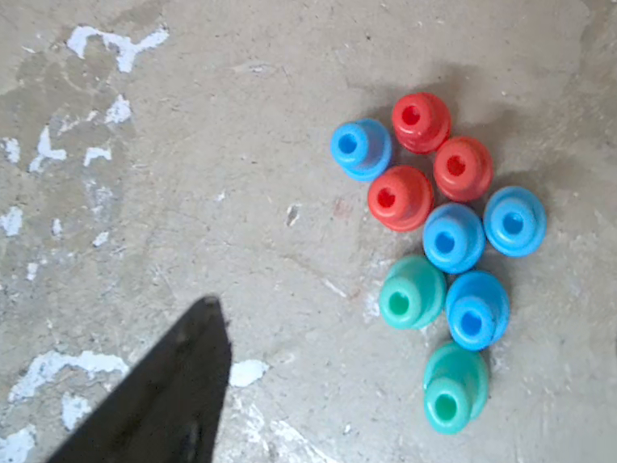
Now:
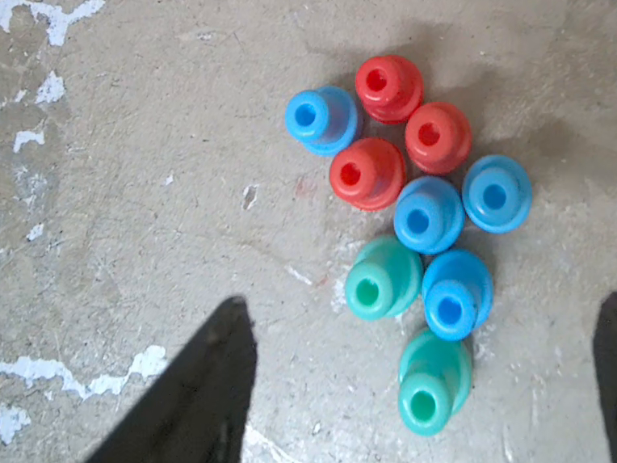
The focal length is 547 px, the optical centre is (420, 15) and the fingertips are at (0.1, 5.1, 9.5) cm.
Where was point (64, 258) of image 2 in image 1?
[125, 263]
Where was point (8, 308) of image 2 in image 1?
[74, 306]
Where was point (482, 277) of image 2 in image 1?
[500, 296]
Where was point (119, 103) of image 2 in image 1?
[179, 126]
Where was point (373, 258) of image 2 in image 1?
[404, 274]
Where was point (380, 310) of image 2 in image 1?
[410, 320]
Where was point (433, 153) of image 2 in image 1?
[459, 182]
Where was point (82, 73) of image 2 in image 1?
[147, 98]
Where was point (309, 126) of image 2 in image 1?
[350, 154]
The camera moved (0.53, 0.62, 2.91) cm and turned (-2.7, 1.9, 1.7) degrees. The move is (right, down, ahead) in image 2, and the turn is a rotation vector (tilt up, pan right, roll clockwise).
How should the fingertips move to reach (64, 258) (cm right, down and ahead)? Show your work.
In image 1: (125, 263)
Lens distortion: small
Without the rotation = (125, 263) rotated by (2.7, -1.9, -1.7) degrees = (115, 246)
Shift in x = 115 - 64 = 51 px
Pixels from centre = 115 - 420 = -305 px
Depth = (focal length × move right - pixels from centre × move ahead) / shift = (547 × 0.53 - (-305) × 2.91) / 51 = (289.91 - (-887.55)) / 51 = 1177.46 / 51 = 23.1 cm
Right of the camera ≈ -15.1 cm
Down from the camera ≈ 9.6 cm
Offset = (right, down, depth) - fingertips = (-15.1, 9.6, 23.1) - (0.1, 5.1, 9.5) = (-15.2, 4.5, 13.6) cm
Between the fingers? no
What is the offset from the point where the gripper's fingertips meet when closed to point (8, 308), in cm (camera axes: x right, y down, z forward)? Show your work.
In image 1: (74, 306)
Lens distortion: small
Without the rotation = (74, 306) rotated by (2.7, -1.9, -1.7) degrees = (65, 290)
Shift in x = 65 - 8 = 57 px
Pixels from centre = 65 - 420 = -355 px
Depth = (focal length × move right - pixels from centre × move ahead) / shift = (547 × 0.53 - (-355) × 2.91) / 57 = (289.91 - (-1033.05)) / 57 = 1322.96 / 57 = 23.2 cm
Right of the camera ≈ -17.6 cm
Down from the camera ≈ 11.6 cm
Offset = (right, down, depth) - fingertips = (-17.6, 11.6, 23.2) - (0.1, 5.1, 9.5) = (-17.7, 6.5, 13.7) cm
Between the fingers? no
